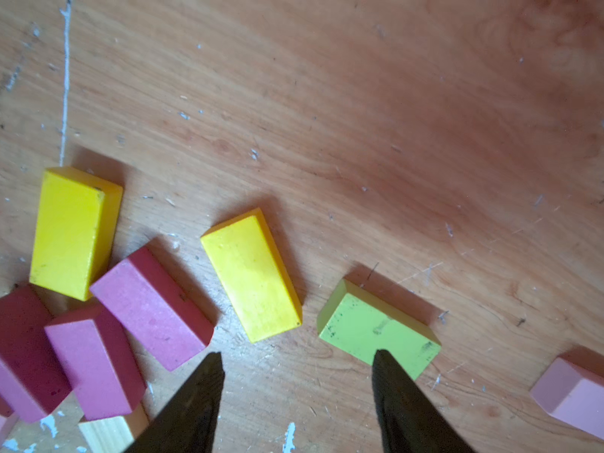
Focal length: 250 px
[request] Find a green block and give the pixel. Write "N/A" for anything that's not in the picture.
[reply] column 375, row 330
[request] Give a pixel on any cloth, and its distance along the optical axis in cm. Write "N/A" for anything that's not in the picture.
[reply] N/A
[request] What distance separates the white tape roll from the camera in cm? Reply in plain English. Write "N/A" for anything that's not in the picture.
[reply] N/A
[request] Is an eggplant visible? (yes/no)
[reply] no
